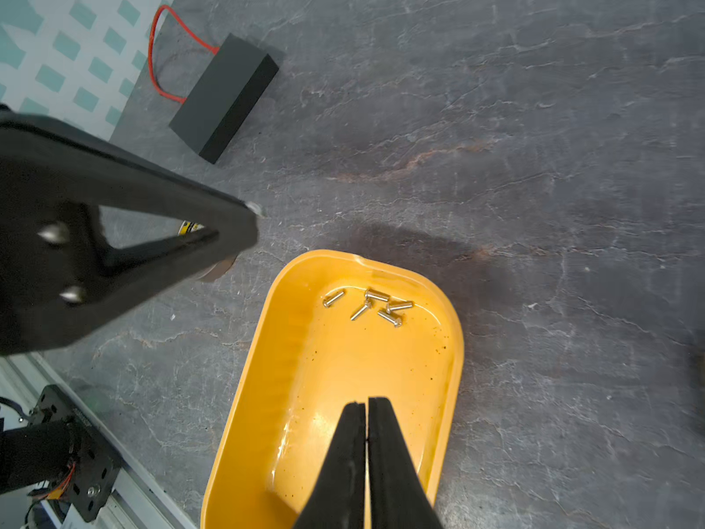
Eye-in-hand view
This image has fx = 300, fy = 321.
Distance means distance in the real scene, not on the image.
direct distance the spot at pixel (371, 374)–the spot at pixel (212, 252) - 18.8 centimetres
direct distance the spot at pixel (541, 112)–the spot at pixel (161, 210) - 30.7 centimetres
direct distance the spot at pixel (161, 505)–the spot at pixel (477, 178) - 46.3 centimetres
more distant of the spot at pixel (161, 210) / the spot at pixel (313, 277) - The spot at pixel (313, 277)
camera-nearest of the spot at pixel (212, 252) and the spot at pixel (541, 112) - The spot at pixel (212, 252)
measured depth of the spot at pixel (161, 505) - 34.1 centimetres
camera range to the spot at pixel (371, 374) - 27.2 centimetres
